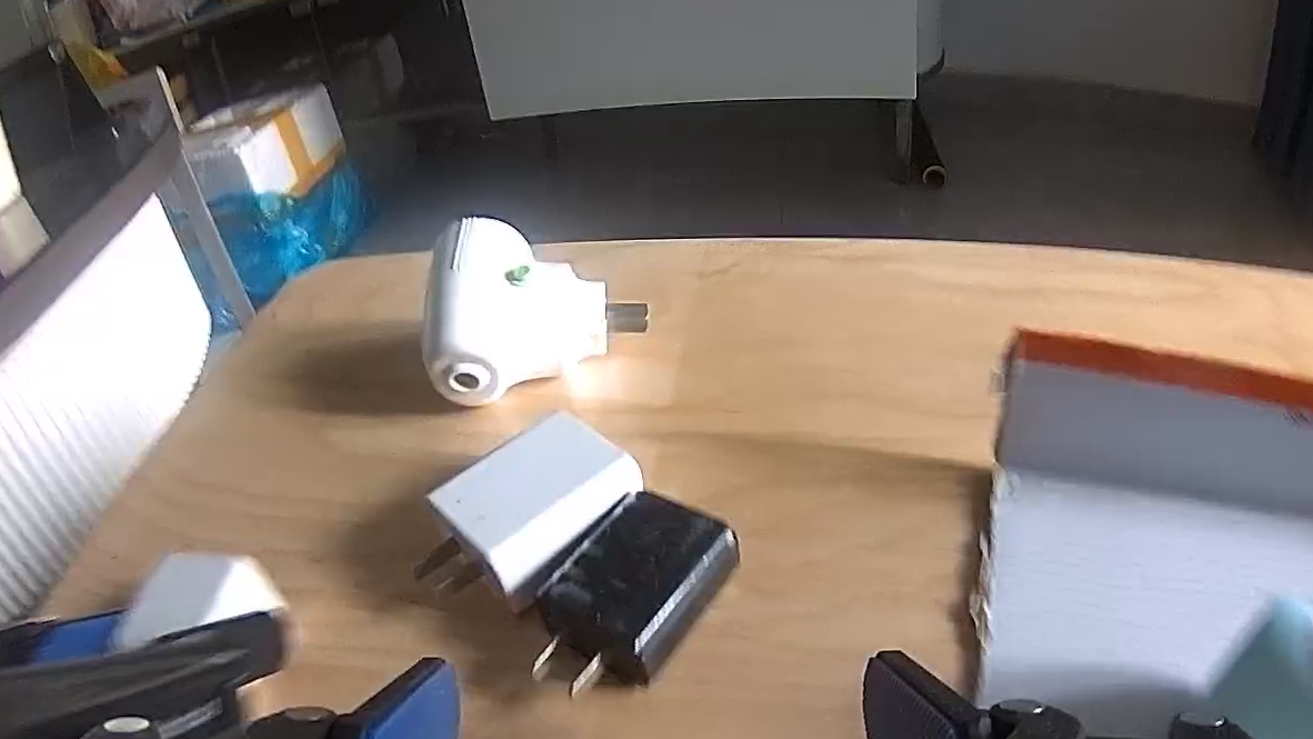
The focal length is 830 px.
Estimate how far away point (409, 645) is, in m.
0.214
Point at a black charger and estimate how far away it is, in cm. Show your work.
Position in the image: (642, 576)
Edges: (569, 554), (681, 638)
Span in pixels = sqrt((681 - 569)^2 + (638 - 554)^2) = 140 px
True span: about 3.5 cm
Distance from the camera = focal length * true span / span in pixels = 830 * 3.5 / 140 = 20.8 cm
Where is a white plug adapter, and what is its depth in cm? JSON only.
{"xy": [513, 511], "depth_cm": 21.0}
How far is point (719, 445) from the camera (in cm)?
25.4
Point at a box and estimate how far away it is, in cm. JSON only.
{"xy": [266, 145], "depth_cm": 95.6}
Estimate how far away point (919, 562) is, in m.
0.212
